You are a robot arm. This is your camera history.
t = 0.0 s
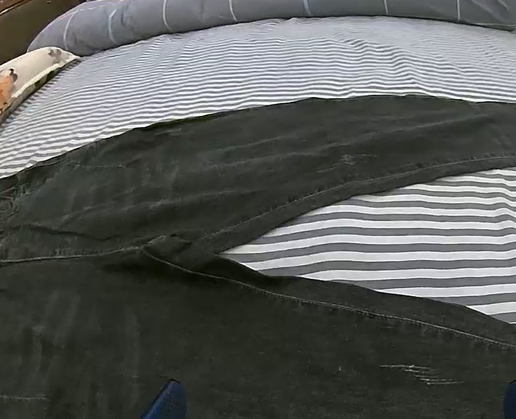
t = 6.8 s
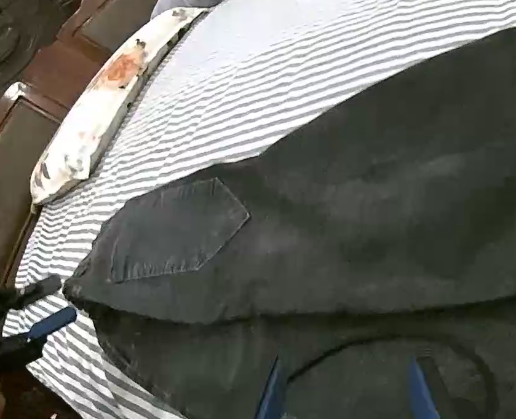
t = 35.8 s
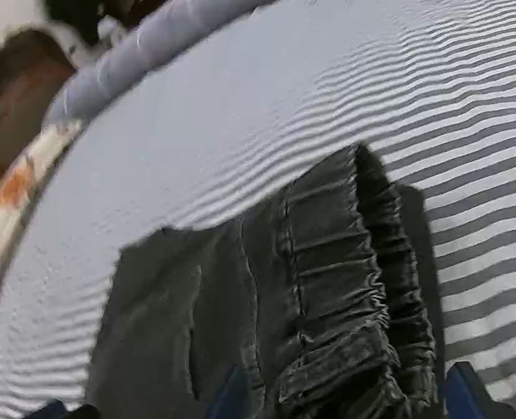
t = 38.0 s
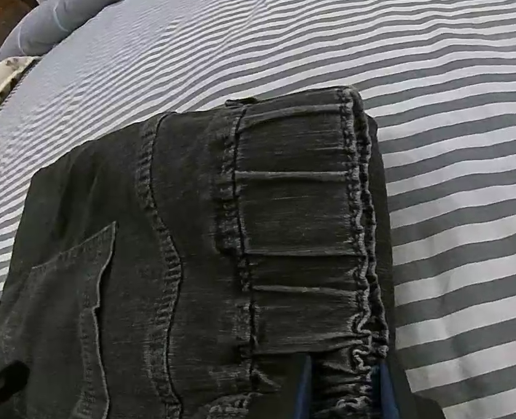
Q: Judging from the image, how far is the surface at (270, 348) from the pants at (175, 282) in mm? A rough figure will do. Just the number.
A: 51
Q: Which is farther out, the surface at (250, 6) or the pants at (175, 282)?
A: surface at (250, 6)
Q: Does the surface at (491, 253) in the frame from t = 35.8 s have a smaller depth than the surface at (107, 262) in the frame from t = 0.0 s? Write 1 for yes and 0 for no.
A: 1
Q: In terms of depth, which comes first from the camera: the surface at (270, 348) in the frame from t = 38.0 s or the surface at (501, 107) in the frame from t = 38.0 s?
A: surface at (270, 348) in the frame from t = 38.0 s
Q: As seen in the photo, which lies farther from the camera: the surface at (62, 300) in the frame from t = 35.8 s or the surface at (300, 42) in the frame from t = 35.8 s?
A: surface at (300, 42) in the frame from t = 35.8 s
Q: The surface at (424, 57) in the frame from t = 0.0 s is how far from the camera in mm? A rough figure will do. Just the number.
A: 616
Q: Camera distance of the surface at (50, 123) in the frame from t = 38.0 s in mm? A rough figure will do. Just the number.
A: 450
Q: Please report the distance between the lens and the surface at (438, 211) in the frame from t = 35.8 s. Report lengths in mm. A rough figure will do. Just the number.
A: 212
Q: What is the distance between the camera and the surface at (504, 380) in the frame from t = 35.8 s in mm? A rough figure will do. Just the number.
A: 132
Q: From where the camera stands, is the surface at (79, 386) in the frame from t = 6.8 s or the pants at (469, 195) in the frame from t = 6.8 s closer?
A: pants at (469, 195) in the frame from t = 6.8 s
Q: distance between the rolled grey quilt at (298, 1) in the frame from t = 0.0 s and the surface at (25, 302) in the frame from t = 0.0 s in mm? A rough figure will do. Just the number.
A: 885
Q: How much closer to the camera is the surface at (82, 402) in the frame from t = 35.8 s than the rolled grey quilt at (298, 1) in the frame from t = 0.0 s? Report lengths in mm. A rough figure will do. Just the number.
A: 577
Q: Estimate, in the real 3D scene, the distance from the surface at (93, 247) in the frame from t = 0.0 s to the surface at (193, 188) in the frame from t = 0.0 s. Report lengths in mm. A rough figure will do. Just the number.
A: 122
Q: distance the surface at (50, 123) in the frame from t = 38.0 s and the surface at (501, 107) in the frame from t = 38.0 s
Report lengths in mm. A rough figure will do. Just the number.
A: 502
